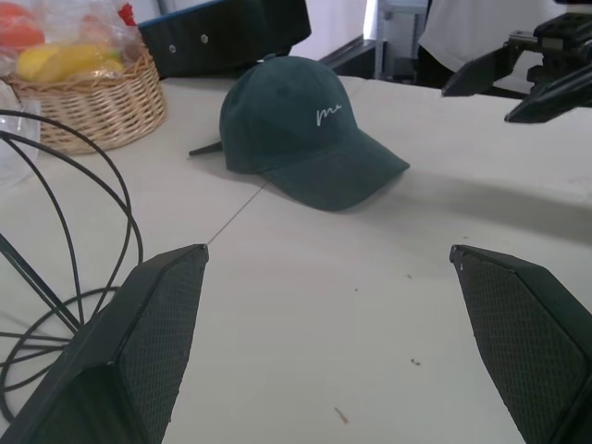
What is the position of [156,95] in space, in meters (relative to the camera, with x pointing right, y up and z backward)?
(-0.213, 0.200, -0.553)

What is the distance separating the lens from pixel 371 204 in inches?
15.87

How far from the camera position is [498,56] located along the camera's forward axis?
294 millimetres

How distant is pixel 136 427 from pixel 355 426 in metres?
0.205

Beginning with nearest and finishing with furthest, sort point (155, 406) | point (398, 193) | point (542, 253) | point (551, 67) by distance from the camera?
point (155, 406), point (551, 67), point (542, 253), point (398, 193)

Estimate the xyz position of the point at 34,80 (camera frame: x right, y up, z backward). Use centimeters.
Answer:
(-33.8, 18.9, -46.4)

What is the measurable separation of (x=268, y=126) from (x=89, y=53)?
0.275 meters

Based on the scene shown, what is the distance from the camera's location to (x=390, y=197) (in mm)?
410

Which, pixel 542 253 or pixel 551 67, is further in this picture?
pixel 542 253

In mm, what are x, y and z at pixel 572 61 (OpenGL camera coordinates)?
(195, 117, -253)

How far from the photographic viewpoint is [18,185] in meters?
0.465

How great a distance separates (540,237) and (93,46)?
1.905 ft

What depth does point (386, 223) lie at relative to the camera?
377 mm

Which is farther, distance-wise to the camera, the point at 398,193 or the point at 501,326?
the point at 398,193

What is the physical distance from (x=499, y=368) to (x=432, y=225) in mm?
305

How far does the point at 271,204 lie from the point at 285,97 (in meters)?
0.122

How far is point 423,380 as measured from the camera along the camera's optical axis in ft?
0.820

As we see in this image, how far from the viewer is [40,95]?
18.17 inches

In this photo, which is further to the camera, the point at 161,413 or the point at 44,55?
the point at 44,55

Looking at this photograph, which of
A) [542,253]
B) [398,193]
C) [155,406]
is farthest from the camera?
[398,193]

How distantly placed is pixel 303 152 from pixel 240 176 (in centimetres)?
9.1

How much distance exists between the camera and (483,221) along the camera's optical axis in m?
0.366

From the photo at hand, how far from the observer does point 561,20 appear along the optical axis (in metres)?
0.268
